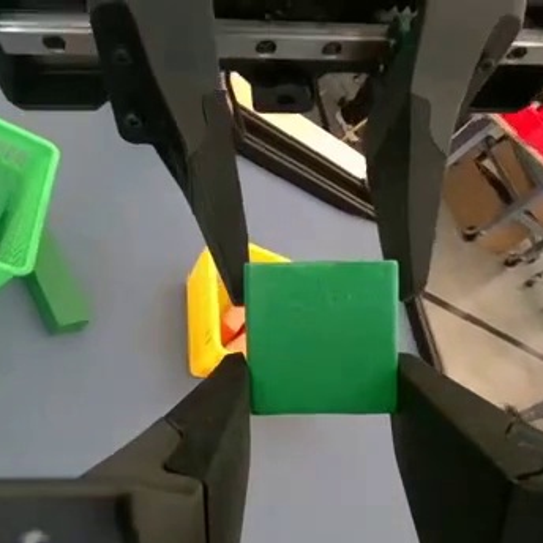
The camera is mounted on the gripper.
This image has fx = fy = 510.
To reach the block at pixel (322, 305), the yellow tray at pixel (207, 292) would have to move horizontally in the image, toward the right.
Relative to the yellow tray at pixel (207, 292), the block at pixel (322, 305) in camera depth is closer.
